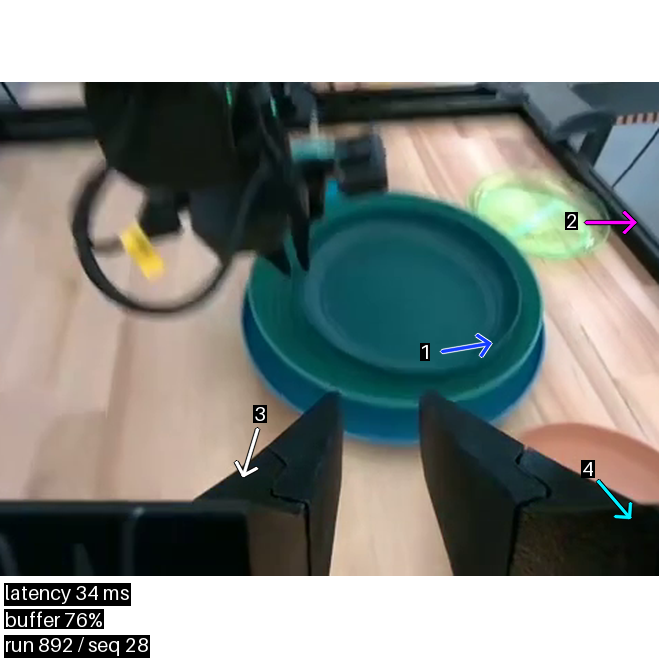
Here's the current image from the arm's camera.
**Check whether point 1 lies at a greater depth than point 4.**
yes

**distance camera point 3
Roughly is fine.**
approximately 0.06 metres

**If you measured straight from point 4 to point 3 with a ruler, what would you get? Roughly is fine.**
approximately 0.05 metres

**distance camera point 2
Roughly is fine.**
approximately 0.48 metres

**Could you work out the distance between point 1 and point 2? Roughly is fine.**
approximately 0.28 metres

